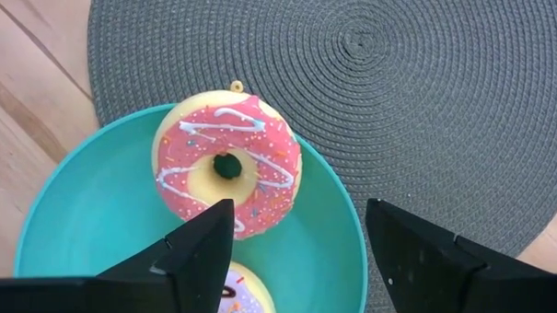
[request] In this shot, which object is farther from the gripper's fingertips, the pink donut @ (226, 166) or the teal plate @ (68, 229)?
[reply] teal plate
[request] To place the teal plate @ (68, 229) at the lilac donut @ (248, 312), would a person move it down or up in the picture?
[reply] down
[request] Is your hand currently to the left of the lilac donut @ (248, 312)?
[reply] No.
